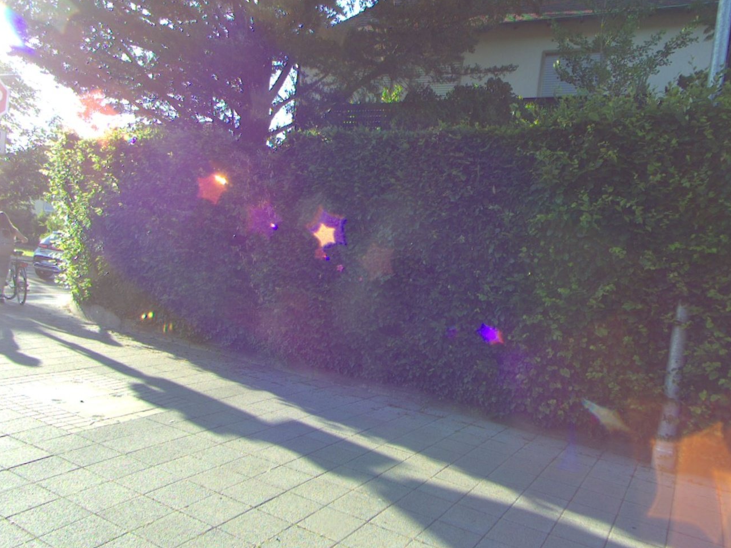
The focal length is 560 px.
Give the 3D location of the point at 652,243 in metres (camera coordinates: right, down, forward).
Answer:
(2.46, -0.25, 4.74)

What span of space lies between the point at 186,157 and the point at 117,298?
2635 mm

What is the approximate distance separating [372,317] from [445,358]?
0.99m

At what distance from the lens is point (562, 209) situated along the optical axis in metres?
5.02

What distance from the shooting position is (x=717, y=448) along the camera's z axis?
14.8 feet

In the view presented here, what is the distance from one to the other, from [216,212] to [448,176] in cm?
324

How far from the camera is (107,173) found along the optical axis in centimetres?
850

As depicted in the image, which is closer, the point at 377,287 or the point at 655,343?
the point at 655,343

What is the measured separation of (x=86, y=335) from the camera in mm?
8167

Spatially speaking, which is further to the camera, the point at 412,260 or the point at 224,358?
the point at 224,358

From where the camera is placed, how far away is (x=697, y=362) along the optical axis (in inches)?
179

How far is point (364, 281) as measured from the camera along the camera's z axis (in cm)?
612

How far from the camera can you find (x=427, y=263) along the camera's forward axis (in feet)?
19.1

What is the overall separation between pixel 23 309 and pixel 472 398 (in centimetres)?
848

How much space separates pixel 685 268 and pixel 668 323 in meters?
0.48

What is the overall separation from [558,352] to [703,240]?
152cm

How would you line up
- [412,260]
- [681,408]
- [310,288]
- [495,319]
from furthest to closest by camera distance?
[310,288] → [412,260] → [495,319] → [681,408]

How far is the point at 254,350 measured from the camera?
730 centimetres

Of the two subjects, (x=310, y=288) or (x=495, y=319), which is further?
(x=310, y=288)

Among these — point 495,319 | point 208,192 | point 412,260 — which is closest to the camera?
point 495,319

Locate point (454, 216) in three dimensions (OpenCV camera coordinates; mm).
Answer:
(897, -562, 5653)

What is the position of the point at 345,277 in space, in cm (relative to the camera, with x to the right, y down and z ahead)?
(-22, 5, 631)

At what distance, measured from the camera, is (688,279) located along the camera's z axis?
4.62m
